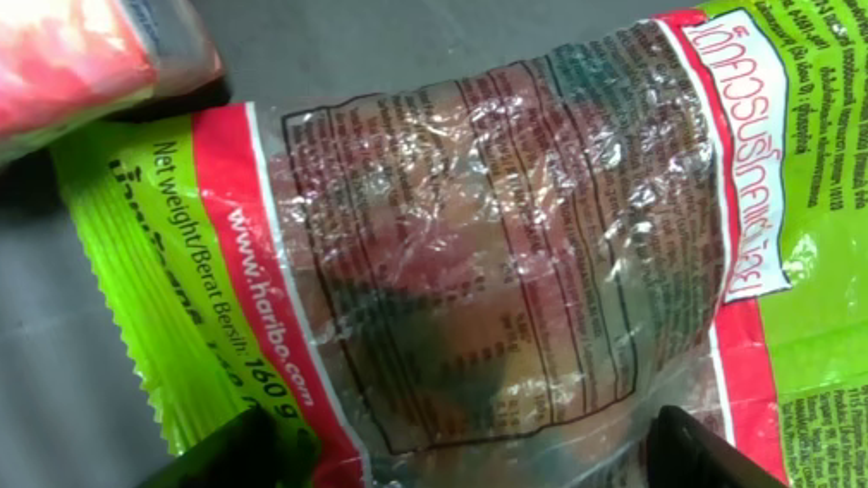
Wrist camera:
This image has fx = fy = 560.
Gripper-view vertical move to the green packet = Up
